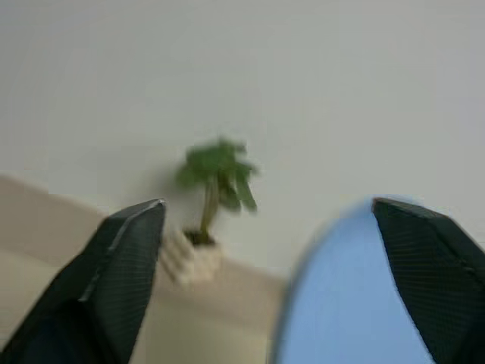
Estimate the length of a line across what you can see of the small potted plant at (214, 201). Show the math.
Real span ~ 27.6 cm
Endpoints: (199, 280), (226, 140)
Span in the image = sqrt((226 - 199)**2 + (280 - 140)**2) = 143 px
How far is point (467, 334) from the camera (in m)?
0.062
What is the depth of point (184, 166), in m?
0.531
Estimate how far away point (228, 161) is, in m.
0.545
